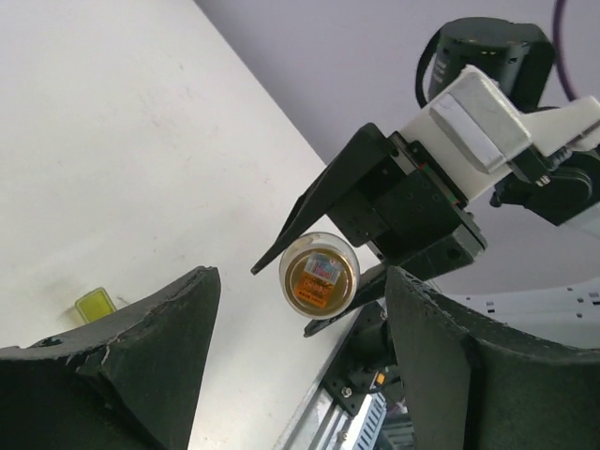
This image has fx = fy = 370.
(1) How wide should I open the fingers to get around the container at (320, 271), in cm?
Solution: 4.2 centimeters.
